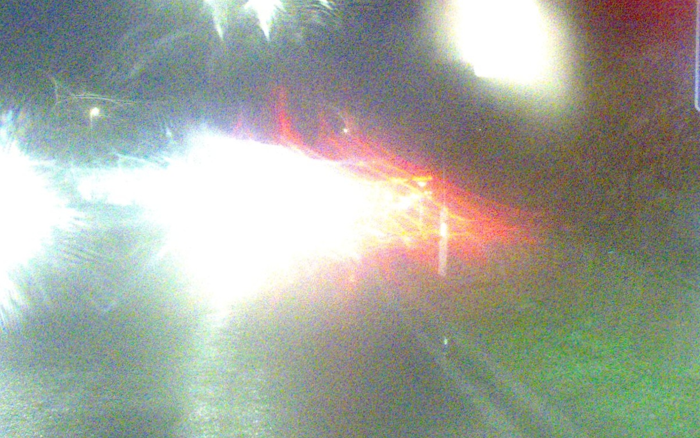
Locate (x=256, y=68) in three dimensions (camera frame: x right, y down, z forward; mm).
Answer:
(-3327, -5299, 70510)

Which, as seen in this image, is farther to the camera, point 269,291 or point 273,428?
point 269,291

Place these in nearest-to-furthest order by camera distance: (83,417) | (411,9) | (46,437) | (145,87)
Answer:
(46,437) < (83,417) < (411,9) < (145,87)

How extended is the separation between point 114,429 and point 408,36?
12643mm

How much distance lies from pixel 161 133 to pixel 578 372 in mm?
56803

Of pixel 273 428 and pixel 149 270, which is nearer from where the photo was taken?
pixel 273 428

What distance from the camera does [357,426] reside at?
12.6m

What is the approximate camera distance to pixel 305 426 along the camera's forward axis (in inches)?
500

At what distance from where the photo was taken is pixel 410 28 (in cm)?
2457

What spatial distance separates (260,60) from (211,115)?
103 inches

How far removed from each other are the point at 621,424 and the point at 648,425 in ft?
0.86

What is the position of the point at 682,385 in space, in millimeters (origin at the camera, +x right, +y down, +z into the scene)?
(2180, 1086, 13129)

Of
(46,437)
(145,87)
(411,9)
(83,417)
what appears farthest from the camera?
(145,87)

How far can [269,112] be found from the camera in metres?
70.7

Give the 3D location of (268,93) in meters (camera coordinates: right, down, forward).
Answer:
(-2.90, -4.43, 70.61)

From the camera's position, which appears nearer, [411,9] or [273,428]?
[273,428]

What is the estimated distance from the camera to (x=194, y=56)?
70.3m

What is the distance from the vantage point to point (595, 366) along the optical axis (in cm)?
1465

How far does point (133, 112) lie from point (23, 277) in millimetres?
38833

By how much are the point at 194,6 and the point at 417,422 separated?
58.2m

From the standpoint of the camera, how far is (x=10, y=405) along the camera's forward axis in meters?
13.8

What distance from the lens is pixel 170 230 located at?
2775 inches

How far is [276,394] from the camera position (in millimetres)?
14902
